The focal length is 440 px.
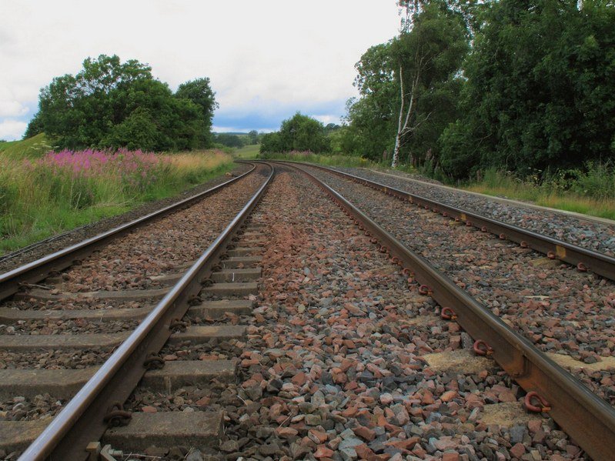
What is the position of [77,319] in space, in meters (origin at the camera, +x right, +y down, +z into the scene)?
(-1.81, 0.70, 3.44)

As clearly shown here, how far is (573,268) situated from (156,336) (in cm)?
428

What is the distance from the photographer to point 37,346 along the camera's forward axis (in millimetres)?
2906

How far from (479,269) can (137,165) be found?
11398 millimetres

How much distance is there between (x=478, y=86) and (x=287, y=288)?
20.0 metres

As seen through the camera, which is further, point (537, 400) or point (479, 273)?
point (479, 273)

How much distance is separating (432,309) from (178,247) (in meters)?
3.76

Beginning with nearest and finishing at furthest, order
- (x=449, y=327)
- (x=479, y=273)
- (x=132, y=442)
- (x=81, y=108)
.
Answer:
(x=132, y=442)
(x=449, y=327)
(x=479, y=273)
(x=81, y=108)

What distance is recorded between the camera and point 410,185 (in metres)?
14.9

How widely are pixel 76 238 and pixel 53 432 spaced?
573 centimetres

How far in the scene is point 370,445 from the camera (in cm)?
196

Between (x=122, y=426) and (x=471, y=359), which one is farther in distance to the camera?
(x=471, y=359)

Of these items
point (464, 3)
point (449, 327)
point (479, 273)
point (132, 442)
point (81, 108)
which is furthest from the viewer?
point (464, 3)

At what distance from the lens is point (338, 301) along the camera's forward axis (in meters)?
3.79

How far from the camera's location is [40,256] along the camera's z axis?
5.51m

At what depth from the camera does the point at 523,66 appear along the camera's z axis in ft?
60.0

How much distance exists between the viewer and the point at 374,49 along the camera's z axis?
1716 inches

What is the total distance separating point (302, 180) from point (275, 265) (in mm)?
13278

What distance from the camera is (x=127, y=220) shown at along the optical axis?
27.6 feet

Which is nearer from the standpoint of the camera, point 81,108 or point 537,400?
point 537,400

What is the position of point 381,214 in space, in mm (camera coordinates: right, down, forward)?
(1434, -313, 8499)

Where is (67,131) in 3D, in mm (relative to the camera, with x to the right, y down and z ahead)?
(-14206, -5827, 25935)

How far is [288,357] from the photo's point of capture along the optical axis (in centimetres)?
278
